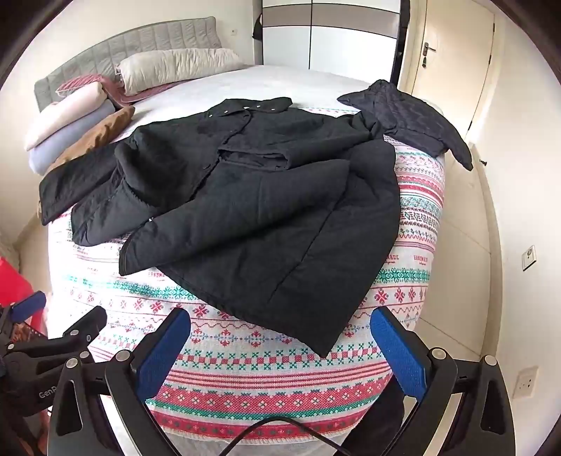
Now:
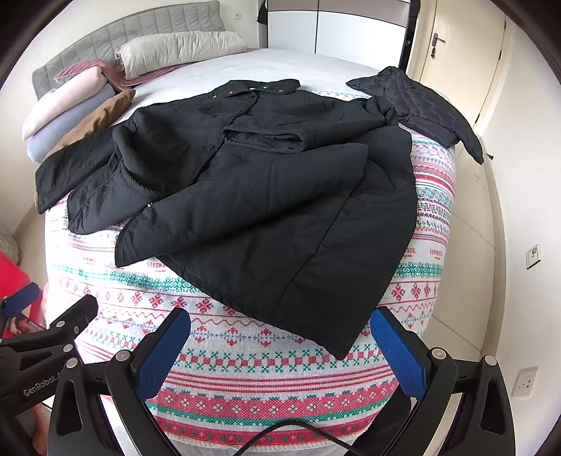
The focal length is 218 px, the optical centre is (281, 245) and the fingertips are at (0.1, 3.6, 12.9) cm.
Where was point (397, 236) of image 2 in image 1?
[379, 243]
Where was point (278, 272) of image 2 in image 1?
[267, 279]
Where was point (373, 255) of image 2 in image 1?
[355, 262]
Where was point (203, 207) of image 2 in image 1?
[199, 220]
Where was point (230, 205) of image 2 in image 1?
[223, 219]
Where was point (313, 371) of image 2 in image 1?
[299, 368]
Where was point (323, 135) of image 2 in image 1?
[308, 152]
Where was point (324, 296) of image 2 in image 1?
[309, 300]
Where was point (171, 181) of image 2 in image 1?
[171, 197]
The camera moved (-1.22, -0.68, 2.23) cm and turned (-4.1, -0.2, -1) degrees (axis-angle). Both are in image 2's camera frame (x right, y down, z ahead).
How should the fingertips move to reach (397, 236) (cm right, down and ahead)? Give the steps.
Same point in image 1: (379, 243)
Lens distortion: too large to triangulate
Estimated depth ≈ 22.1 cm
Right of the camera ≈ 13.1 cm
Down from the camera ≈ -1.1 cm
From the fingertips = (right, down, depth) - fingertips = (13.1, -1.1, 22.1) - (0.1, 3.6, 12.9) = (13.0, -4.7, 9.2) cm
Between the fingers? no
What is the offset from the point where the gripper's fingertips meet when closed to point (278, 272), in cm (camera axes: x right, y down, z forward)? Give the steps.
Same point in image 1: (267, 279)
Lens distortion: small
Corrected for the turn = (267, 279) rotated by (4.1, 0.2, 1) degrees = (267, 263)
Shift in x = 267 - 278 = -11 px
Pixels from centre = 267 - 281 = -14 px
Depth = (focal length * move right - pixels from centre * move ahead) / shift = (218 * (-1.22) - (-14) * 2.23) / (-11) = (-265.96 - (-31.22)) / (-11) = -234.74 / (-11) = 21.3 cm
Right of the camera = (x - centre x) * depth / focal length = (278 - 281) * 21.3 / 218 = -0.3 cm
Down from the camera = (y - centre y) * depth / focal length = (272 - 245) * 21.3 / 218 = 2.6 cm
From the fingertips = (right, down, depth) - fingertips = (-0.3, 2.6, 21.3) - (0.1, 3.6, 12.9) = (-0.4, -1.0, 8.4) cm
Between the fingers? no
